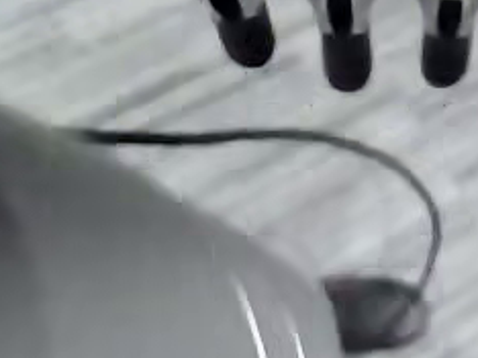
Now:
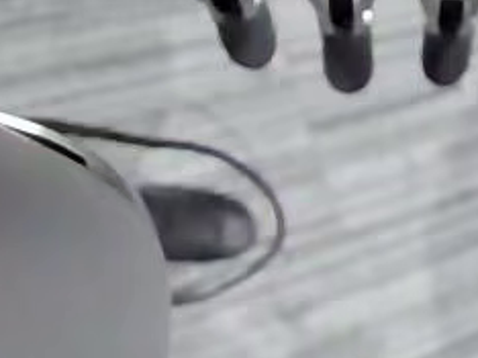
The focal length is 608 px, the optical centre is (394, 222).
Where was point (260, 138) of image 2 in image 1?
[409, 201]
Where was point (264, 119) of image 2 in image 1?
[409, 181]
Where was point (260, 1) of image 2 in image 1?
on the gripper
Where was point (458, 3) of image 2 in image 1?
on the gripper
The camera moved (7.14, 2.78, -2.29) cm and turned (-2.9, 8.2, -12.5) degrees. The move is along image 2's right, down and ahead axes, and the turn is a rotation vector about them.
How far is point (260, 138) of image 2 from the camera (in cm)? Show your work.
Match in image 1: (409, 201)
Lens distortion: small
Without the rotation = (409, 201) rotated by (2.9, -8.2, 12.5) degrees = (330, 164)
Disparity in x = 330 − 260 = 70 px
Pixels from centre = 330 − 394 = -64 px
Depth = (focal length × move right − pixels from centre × move ahead) ÷ disparity = (608 × 7.14 − (-64) × (-2.29)) ÷ 70 = (4341.12 − 146.56) ÷ 70 = 4194.56 ÷ 70 = 59.9 cm
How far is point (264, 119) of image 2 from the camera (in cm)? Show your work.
Match in image 1: (409, 181)
Lens distortion: small
Without the rotation = (409, 181) rotated by (2.9, -8.2, 12.5) degrees = (334, 145)
Disparity in x = 334 − 264 = 70 px
Pixels from centre = 334 − 394 = -60 px
Depth = (focal length × move right − pixels from centre × move ahead) ÷ disparity = (608 × 7.14 − (-60) × (-2.29)) ÷ 70 = (4341.12 − 137.4) ÷ 70 = 4203.72 ÷ 70 = 60.1 cm
